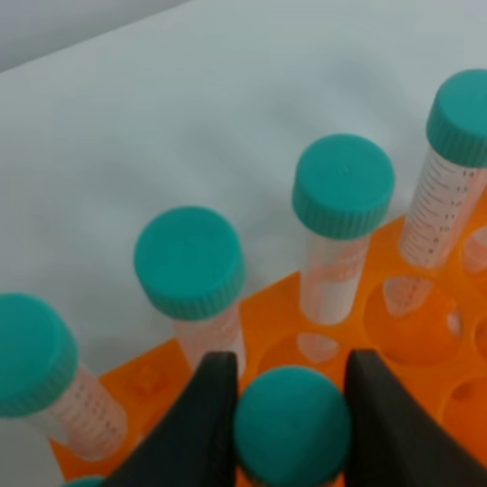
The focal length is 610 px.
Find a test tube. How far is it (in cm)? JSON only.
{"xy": [11, 352], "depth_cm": 11.0}
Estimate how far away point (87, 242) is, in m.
0.263
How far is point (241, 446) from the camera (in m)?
0.097
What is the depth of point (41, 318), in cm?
11.3
